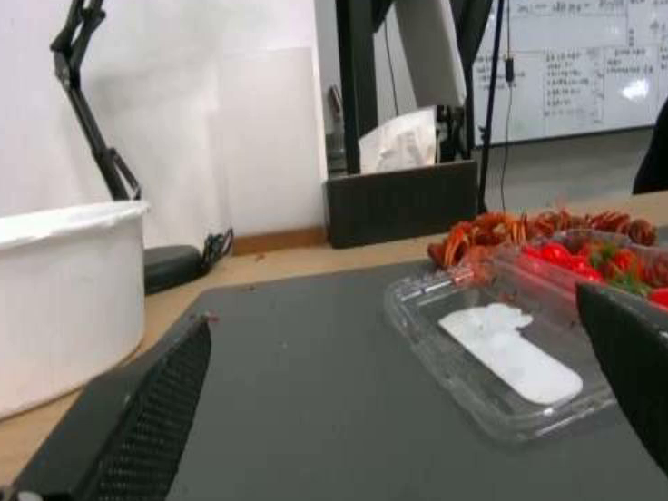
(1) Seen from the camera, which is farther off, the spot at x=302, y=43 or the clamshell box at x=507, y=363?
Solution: The spot at x=302, y=43.
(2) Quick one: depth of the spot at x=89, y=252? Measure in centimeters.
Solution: Roughly 31.4 centimeters.
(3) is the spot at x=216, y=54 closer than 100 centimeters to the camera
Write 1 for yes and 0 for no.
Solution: 1
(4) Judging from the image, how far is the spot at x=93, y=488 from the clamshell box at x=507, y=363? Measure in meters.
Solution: Roughly 0.233 meters.
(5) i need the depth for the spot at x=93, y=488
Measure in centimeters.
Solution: Roughly 7.3 centimeters.
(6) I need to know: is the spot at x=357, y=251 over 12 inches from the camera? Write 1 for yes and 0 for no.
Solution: 1
